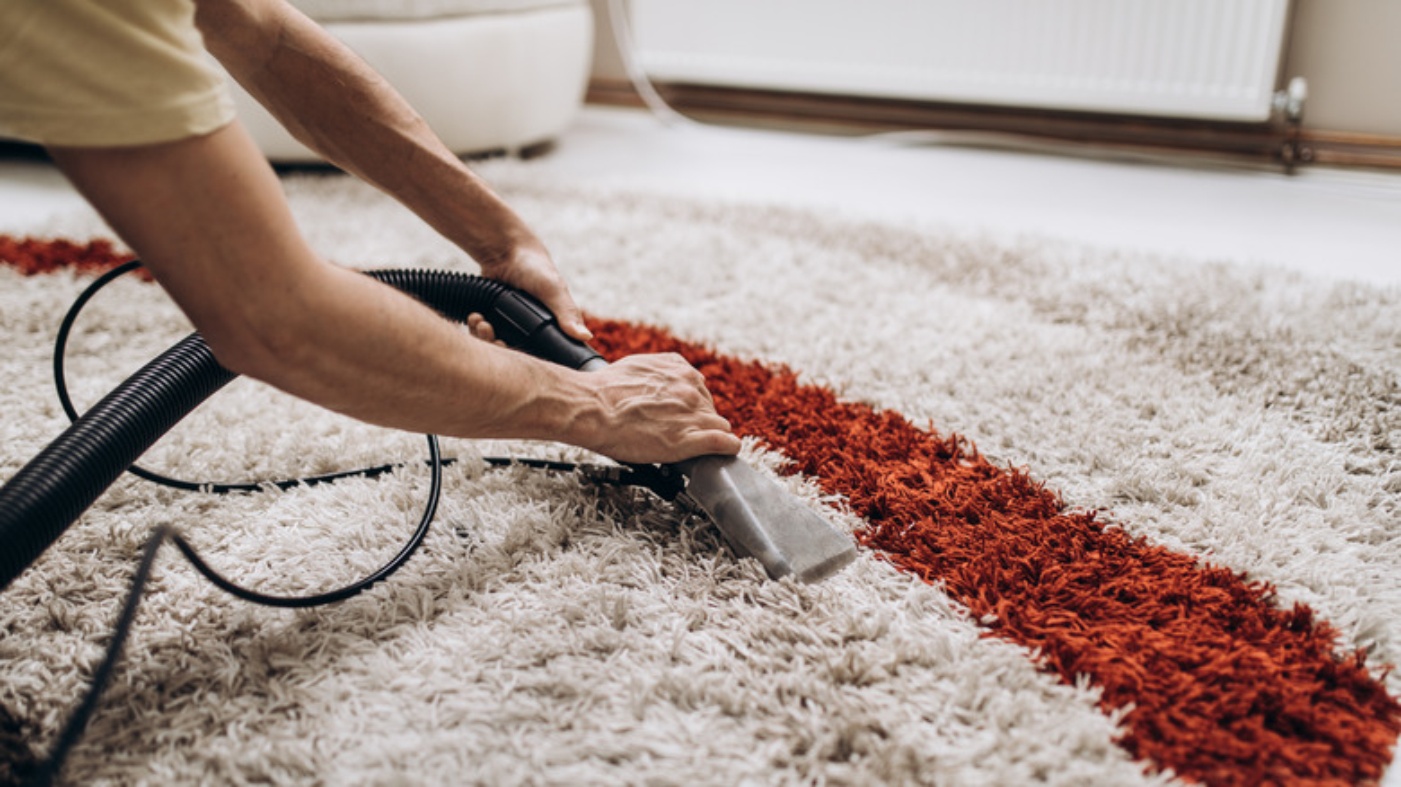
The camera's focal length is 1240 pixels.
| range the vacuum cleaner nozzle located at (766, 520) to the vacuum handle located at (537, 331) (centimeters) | 23.1 |
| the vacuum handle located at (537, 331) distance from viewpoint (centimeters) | 92.5 |
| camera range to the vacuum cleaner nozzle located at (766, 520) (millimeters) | 830 |
